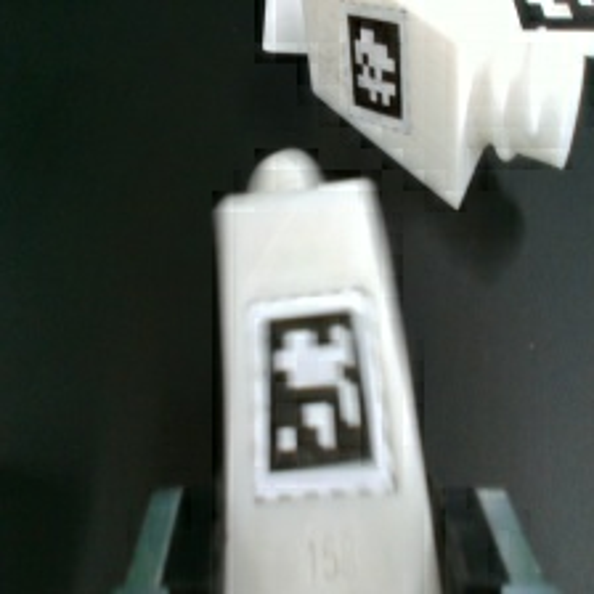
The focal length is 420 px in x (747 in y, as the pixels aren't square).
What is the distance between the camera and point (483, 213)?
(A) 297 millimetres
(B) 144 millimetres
B
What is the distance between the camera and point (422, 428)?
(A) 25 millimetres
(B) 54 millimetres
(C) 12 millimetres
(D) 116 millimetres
D
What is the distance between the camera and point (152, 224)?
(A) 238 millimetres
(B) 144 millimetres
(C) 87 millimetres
B
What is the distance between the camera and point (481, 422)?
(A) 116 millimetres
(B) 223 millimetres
A
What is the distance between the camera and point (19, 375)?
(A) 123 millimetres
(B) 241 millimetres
A
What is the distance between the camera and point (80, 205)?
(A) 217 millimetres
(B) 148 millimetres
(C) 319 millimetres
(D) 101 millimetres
B
